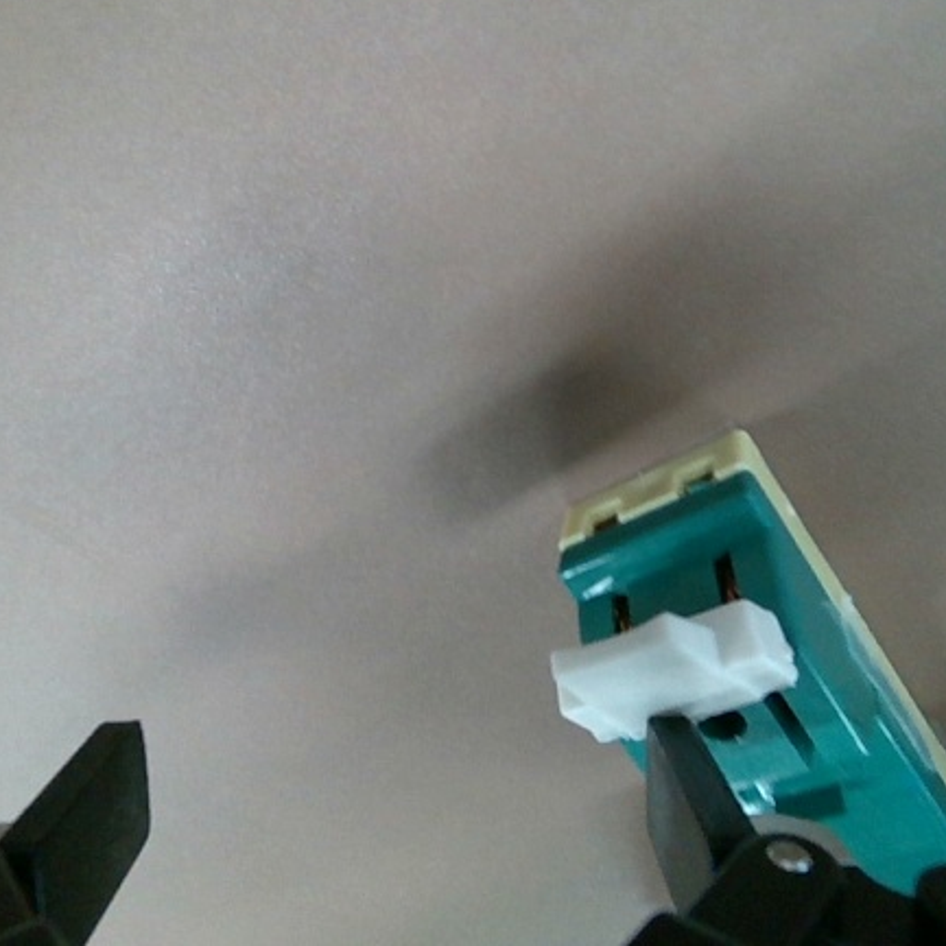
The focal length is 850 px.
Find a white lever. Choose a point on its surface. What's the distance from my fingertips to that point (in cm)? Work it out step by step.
Where the fingertips would meet: at (395, 733), depth ≈ 16.4 cm
White lever: at (673, 676), depth ≈ 14.3 cm
Forward = object depth - fingertip depth = 14.3 - 16.4 = -2.1 cm
Right of the fingertips ≈ 4.9 cm
Down from the fingertips ≈ -1.7 cm
Straight-line distance = √(forward² + right² + down²) = √((-2.1)² + 4.9² + (-1.7)²) = 5.6 cm
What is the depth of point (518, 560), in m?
0.203
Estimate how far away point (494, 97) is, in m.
0.158
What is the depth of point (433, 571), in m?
0.210
